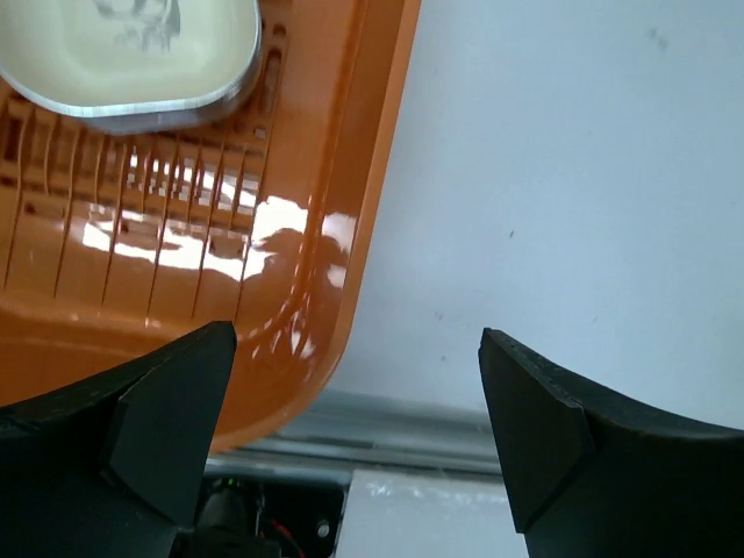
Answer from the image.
The approach-axis offset between the TCP and the orange bin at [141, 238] is 6 inches.
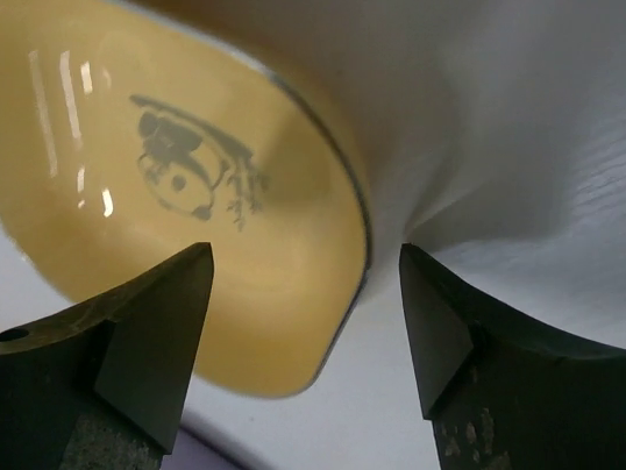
The approach-axis offset between the TCP and the yellow plate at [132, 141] is 2 inches.
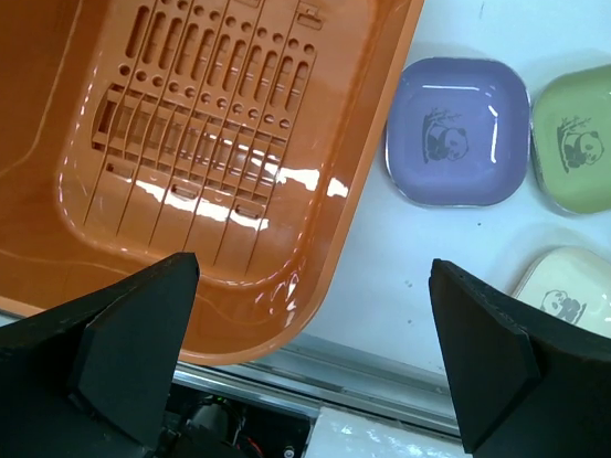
The approach-axis offset between the TCP and the orange bin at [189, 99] is 11 inches.
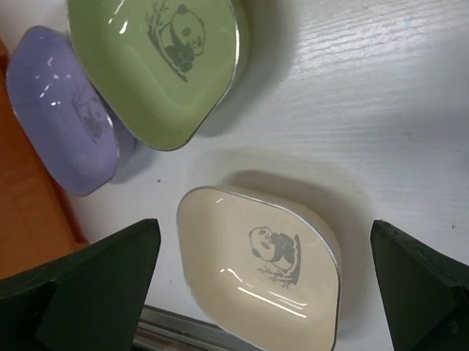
The approach-axis offset between the TCP and the orange bin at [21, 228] is 6 inches.
